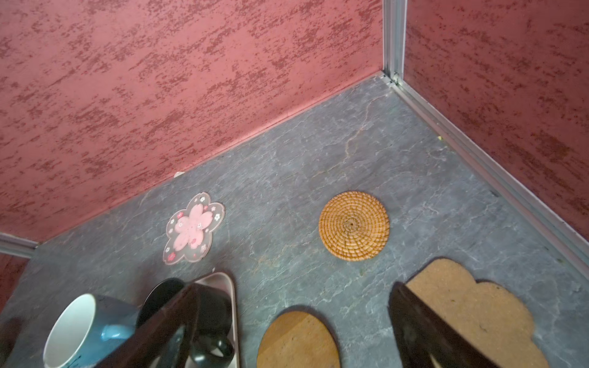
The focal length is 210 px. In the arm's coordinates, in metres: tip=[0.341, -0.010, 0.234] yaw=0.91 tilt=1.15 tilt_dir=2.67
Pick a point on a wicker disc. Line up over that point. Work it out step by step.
Wicker disc: at (354, 229)
Where the gripper would land: (359, 330)
Error right in the image ~ 0.017 m (measured in the arm's xy plane; from this camera angle, the point appears left of the landing spot)
Error up in the image ~ 0.121 m
Image right, in the arm's axes = (cos(yaw), sin(yaw)) = (cos(0.91), sin(0.91)) = (0.614, 0.790)
Image up, in the arm's axes = (-sin(yaw), cos(yaw)) = (-0.790, 0.614)
Move = error right * image right + error up * image up = 0.017 * (0.614, 0.790) + 0.121 * (-0.790, 0.614) = (-0.085, 0.088) m
New position = tip + move = (0.341, -0.010) + (-0.085, 0.088) = (0.256, 0.078) m
Distance to move = sqrt((-0.085)**2 + 0.088**2) = 0.122 m
Lined up before moving (within 0.02 m)? 0.122 >= 0.02, so no
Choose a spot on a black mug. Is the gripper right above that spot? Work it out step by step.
Black mug: at (215, 317)
Where the gripper would land: (359, 330)
Error right in the image ~ -0.188 m
Error up in the image ~ 0.014 m
Image right, in the arm's axes = (cos(yaw), sin(yaw)) = (cos(0.91), sin(0.91)) = (0.614, 0.790)
Image up, in the arm's axes = (-sin(yaw), cos(yaw)) = (-0.790, 0.614)
Move = error right * image right + error up * image up = -0.188 * (0.614, 0.790) + 0.014 * (-0.790, 0.614) = (-0.126, -0.140) m
New position = tip + move = (0.341, -0.010) + (-0.126, -0.140) = (0.215, -0.150) m
Distance to move = sqrt((-0.126)**2 + (-0.140)**2) = 0.188 m
Lined up (within 0.02 m)? 0.188 >= 0.02, so no
